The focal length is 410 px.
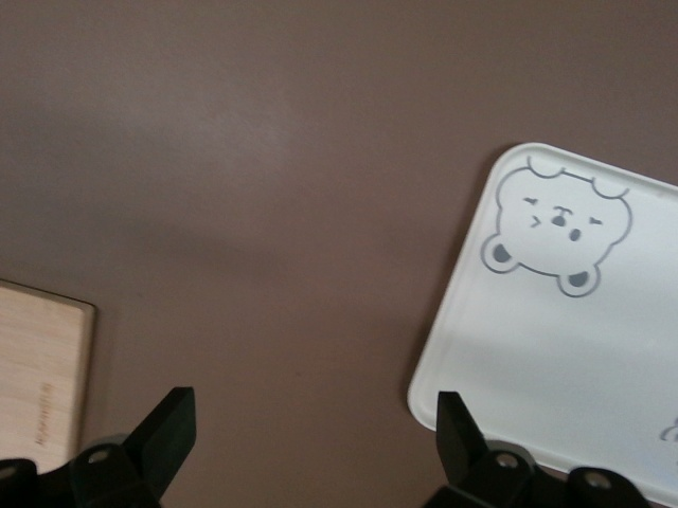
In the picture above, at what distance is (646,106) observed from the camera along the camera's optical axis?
12.99 inches

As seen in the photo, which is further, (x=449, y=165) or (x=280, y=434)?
(x=280, y=434)

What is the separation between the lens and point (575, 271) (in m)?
0.353

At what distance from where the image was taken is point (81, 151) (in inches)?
14.46

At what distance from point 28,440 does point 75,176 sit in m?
0.269

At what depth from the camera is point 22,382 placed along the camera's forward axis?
395 millimetres

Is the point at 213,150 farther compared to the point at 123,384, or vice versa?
the point at 123,384

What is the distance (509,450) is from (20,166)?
0.451 meters

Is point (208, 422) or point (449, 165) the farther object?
point (208, 422)

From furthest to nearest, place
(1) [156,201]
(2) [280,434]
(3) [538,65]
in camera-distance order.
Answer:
(2) [280,434], (1) [156,201], (3) [538,65]

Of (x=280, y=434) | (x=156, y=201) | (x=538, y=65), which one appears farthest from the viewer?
(x=280, y=434)

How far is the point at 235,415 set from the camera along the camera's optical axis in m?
0.401

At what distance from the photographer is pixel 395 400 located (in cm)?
38.8

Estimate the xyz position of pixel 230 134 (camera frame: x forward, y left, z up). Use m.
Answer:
(0.356, 0.097, 0.108)

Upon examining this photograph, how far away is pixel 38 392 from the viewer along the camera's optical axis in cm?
39.6

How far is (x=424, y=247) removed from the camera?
362 mm

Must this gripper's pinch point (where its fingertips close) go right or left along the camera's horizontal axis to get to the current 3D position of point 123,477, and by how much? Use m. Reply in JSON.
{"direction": "left", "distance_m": 0.040}

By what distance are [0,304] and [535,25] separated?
531 millimetres

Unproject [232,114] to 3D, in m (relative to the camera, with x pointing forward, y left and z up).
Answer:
(0.353, 0.095, 0.124)

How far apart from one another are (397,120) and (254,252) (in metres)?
0.170

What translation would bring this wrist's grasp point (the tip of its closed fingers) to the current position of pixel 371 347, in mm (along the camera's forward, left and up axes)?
(216, -37, -20)

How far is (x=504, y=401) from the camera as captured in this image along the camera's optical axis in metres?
0.377

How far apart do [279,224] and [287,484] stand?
261mm

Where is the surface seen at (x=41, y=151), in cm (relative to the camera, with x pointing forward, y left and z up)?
(37.0, 27.3, 9.7)

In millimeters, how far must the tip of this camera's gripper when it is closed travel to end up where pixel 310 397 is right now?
240

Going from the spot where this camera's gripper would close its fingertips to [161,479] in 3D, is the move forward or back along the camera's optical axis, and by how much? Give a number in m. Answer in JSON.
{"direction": "back", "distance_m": 0.043}
